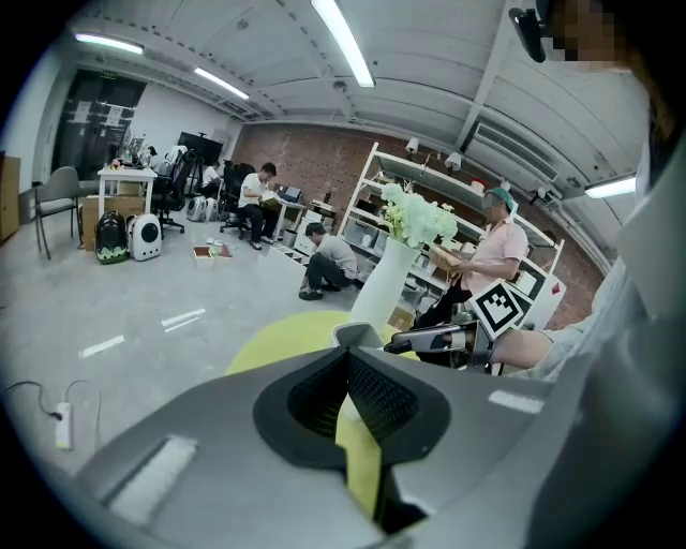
- Please tell me whether the holder at pixel column 359, row 335 or point column 263, row 324 is farther from the camera. Answer in a sentence.
- Of the holder at pixel column 359, row 335 and point column 263, row 324, the one with the larger depth is point column 263, row 324.
- What's the depth of point column 236, row 343 in this frame? Tell me briefly.
- Point column 236, row 343 is at a depth of 0.84 metres.
- What distance separates point column 422, row 204 from the camera? Answer in a sentence.
- The range from the camera to point column 422, row 204 is 0.24 metres.
- Between point column 295, row 270 and point column 461, row 150, how much farther out is the latter? Answer in a sentence.
- From the camera, point column 461, row 150 is more distant than point column 295, row 270 by 0.25 metres.
- Is it the case that point column 456, row 192 is closer to the camera than point column 321, row 195? Answer yes or no.
- yes
- Point column 295, row 270 from the holder at pixel column 359, row 335, distance? Answer in a sentence.
- The straight-line distance between point column 295, row 270 and the holder at pixel column 359, row 335 is 1.41 metres.
- Could you work out the distance between point column 422, row 204 and point column 236, row 343? Answer in a sentence.
- Between point column 422, row 204 and point column 236, row 343, the distance is 1.13 metres.
